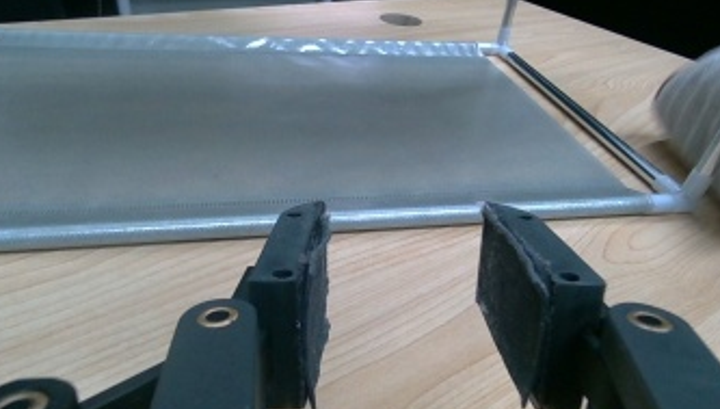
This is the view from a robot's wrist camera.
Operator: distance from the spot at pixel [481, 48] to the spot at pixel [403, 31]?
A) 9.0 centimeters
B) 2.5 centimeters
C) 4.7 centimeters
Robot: A)
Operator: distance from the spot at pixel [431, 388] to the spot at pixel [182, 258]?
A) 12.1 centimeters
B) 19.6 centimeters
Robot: A)
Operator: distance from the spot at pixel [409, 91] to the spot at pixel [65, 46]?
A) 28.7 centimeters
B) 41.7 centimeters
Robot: A)
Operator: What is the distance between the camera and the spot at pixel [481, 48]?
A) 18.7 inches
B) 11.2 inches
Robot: A)
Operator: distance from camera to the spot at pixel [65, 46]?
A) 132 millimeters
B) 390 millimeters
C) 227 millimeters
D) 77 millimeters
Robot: B)
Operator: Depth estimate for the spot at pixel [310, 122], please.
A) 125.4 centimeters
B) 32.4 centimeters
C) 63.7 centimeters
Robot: B)
